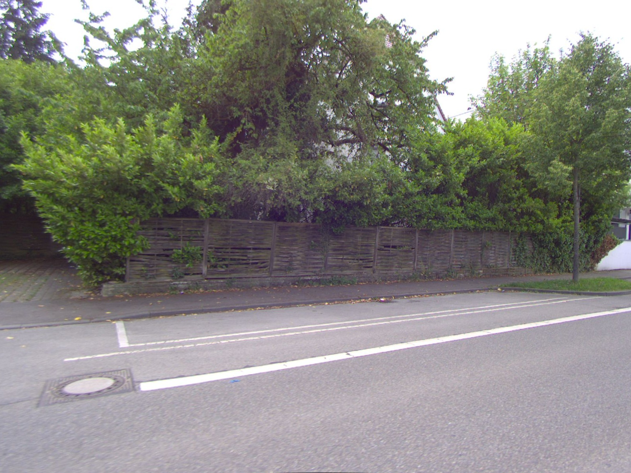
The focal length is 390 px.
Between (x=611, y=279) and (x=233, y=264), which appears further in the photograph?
(x=611, y=279)

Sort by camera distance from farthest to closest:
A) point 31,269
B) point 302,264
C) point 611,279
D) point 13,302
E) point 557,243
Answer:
point 557,243, point 611,279, point 31,269, point 302,264, point 13,302

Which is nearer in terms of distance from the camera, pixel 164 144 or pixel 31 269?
pixel 164 144

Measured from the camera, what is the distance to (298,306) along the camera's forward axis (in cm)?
875

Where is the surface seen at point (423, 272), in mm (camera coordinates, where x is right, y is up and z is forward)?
(3791, -1215, 13519)

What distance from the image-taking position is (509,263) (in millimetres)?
16223

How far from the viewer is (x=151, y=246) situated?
9.30 meters

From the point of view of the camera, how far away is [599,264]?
66.2 ft

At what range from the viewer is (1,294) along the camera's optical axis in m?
8.52

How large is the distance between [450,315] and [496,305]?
205cm

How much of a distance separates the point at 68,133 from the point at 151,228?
4611 mm

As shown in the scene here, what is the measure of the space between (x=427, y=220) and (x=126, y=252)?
29.9 ft

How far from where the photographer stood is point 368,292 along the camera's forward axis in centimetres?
1027

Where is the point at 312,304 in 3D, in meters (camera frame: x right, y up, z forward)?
(-0.07, -1.51, 8.98)

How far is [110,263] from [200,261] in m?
2.01

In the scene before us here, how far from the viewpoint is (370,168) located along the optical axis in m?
10.7

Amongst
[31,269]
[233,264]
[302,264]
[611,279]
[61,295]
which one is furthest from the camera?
[611,279]

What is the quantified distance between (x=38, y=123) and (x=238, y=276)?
32.5 feet

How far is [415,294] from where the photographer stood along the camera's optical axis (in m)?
10.7

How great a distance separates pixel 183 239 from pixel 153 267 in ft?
3.09

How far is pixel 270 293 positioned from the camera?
9620 mm

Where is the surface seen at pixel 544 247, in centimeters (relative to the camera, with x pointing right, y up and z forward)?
(1038, -48, 1732)
